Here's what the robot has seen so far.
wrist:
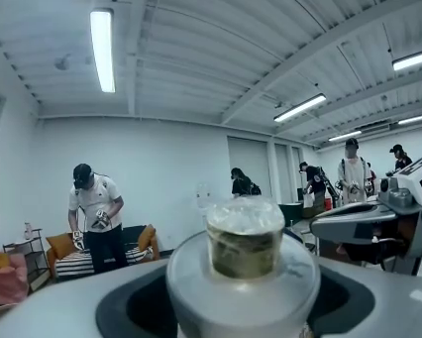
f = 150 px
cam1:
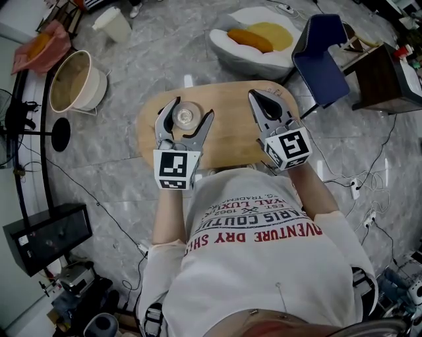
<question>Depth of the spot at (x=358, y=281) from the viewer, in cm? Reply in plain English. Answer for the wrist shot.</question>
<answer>Roughly 4 cm from the viewpoint.</answer>
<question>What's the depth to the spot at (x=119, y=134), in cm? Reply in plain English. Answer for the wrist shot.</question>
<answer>That's 284 cm.</answer>
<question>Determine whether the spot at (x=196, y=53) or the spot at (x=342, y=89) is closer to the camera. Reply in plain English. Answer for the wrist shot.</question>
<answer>The spot at (x=196, y=53) is the nearer one.</answer>
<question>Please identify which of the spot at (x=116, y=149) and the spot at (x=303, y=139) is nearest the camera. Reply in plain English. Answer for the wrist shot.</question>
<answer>The spot at (x=116, y=149) is in front.</answer>
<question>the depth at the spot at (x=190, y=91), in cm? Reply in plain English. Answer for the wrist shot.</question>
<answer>The depth is 269 cm.</answer>
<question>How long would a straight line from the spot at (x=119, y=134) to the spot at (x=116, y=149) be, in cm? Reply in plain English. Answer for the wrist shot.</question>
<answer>Straight line: 28 cm.</answer>
